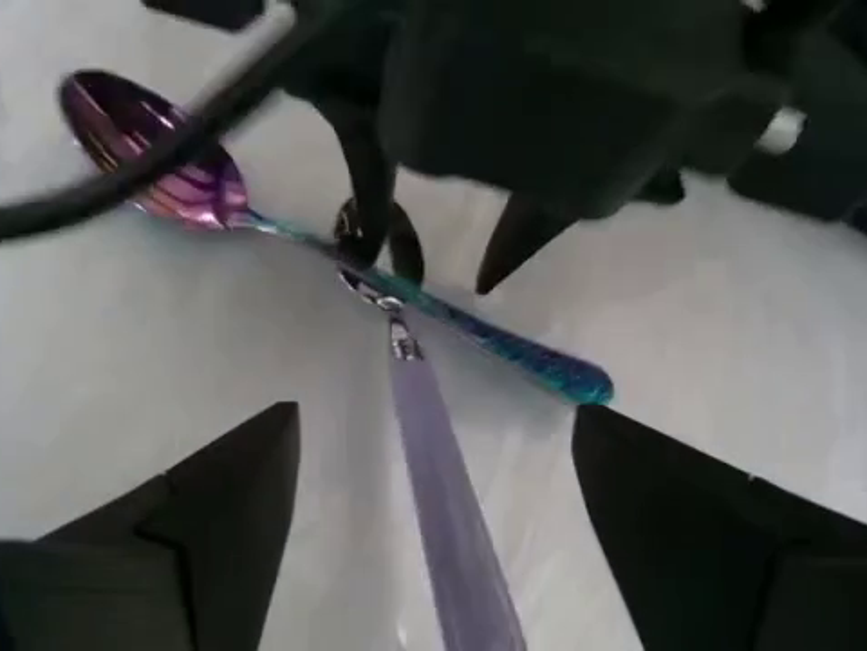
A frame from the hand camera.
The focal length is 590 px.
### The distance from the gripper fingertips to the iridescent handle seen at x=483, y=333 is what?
4.0 inches

